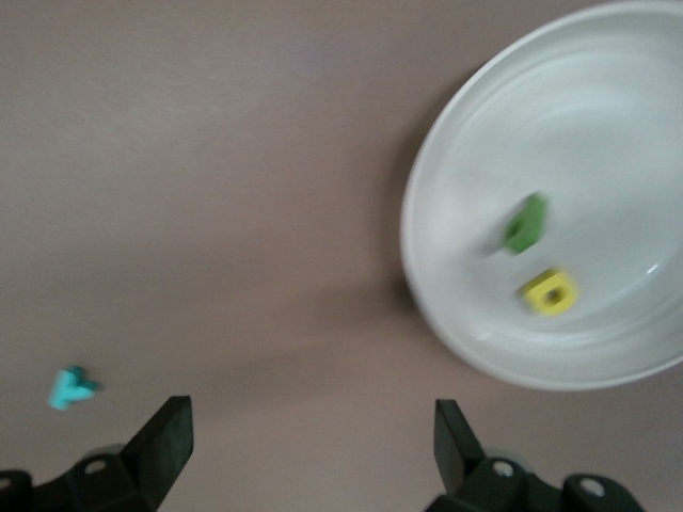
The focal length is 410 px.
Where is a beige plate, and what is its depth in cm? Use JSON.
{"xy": [598, 352], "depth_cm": 24.7}
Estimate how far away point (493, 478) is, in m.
0.10
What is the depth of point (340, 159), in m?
0.23
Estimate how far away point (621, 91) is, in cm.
20.6
